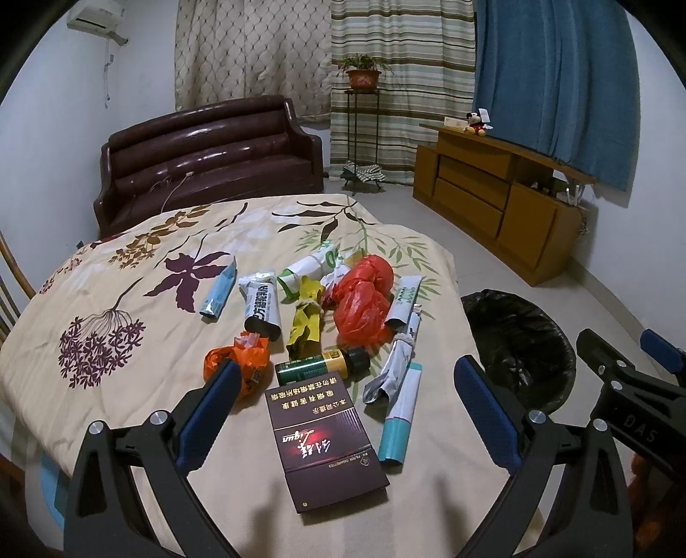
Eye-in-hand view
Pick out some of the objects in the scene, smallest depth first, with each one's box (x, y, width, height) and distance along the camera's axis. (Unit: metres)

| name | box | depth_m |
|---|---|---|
| dark cigarette box | [265, 373, 124, 140] | 0.130 |
| teal and white tube | [378, 362, 44, 102] | 0.144 |
| orange plastic bag | [203, 331, 67, 69] | 0.185 |
| green and yellow bottle | [275, 346, 95, 39] | 0.187 |
| yellow crumpled wrapper | [286, 276, 38, 83] | 0.206 |
| red plastic bag | [331, 255, 63, 91] | 0.209 |
| blue tube | [199, 258, 38, 61] | 0.243 |
| black trash bin | [462, 290, 114, 124] | 0.405 |
| wooden cabinet | [413, 128, 182, 158] | 1.458 |
| potted plant | [338, 54, 53, 35] | 1.588 |
| brown leather sofa | [94, 95, 229, 143] | 2.038 |

